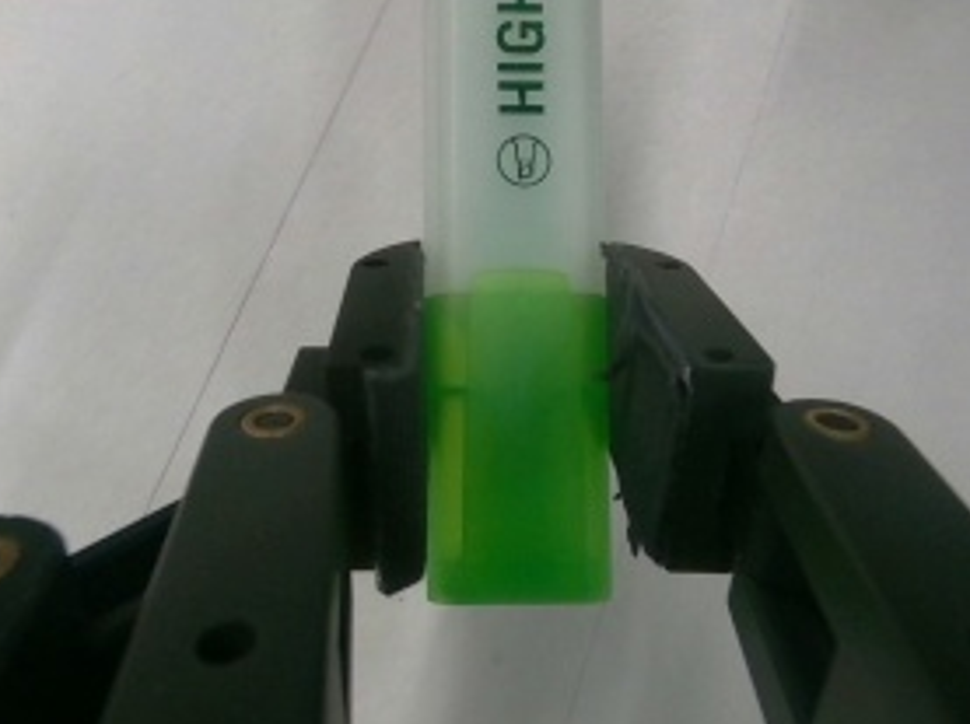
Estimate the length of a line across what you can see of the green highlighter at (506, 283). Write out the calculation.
True span ≈ 2.1 cm
Opposite edges: (428, 283), (600, 283)
Span in the image = 600 - 428 = 172 px
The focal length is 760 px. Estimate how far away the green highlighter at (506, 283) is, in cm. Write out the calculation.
Distance = focal length · true span / span in the image = 760 · 2.1 / 172 = 9.3 cm
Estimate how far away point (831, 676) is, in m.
0.063
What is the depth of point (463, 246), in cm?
9.1
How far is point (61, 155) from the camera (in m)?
0.177
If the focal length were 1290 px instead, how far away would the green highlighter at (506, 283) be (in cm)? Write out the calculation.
Distance = focal length · true span / span in the image = 1290 · 2.1 / 172 = 15.8 cm
